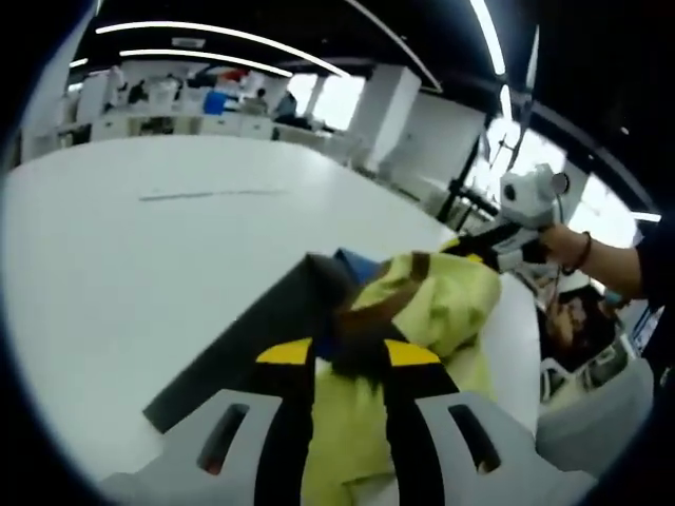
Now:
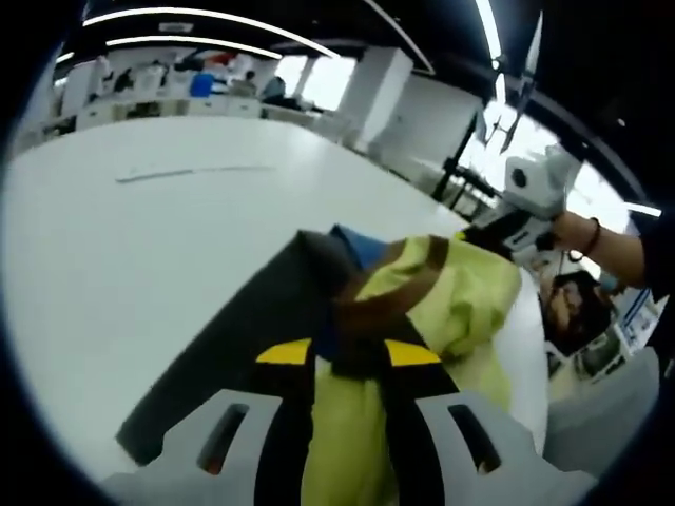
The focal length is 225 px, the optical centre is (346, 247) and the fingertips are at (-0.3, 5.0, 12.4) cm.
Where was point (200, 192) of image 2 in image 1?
[219, 215]
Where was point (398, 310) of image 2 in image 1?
[385, 317]
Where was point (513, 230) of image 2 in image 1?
[501, 239]
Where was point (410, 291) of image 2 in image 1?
[395, 300]
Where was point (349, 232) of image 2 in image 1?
[351, 255]
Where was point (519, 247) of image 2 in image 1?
[503, 252]
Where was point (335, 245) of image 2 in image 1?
[338, 266]
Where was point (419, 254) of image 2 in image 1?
[404, 269]
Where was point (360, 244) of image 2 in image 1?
[359, 265]
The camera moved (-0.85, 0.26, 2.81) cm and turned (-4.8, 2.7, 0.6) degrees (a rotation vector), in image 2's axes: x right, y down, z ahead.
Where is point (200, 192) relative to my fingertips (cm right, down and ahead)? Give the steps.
Same point in image 1: (219, 215)
Lens distortion: too large to triangulate
Depth ≈ 22.8 cm
Right of the camera ≈ -17.8 cm
Down from the camera ≈ -6.8 cm
From the fingertips = (right, down, depth) − fingertips = (-17.8, -6.8, 22.8) − (-0.3, 5.0, 12.4) = (-17.5, -11.8, 10.4) cm
Is that point where the fingertips would close? no
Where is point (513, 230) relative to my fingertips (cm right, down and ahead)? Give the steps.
Same point in image 1: (501, 239)
Lens distortion: too large to triangulate
Depth ≈ 20.8 cm
Right of the camera ≈ 19.5 cm
Down from the camera ≈ -2.0 cm
From the fingertips = (right, down, depth) − fingertips = (19.5, -2.0, 20.8) − (-0.3, 5.0, 12.4) = (19.8, -7.0, 8.4) cm
Is that point where the fingertips would close? no
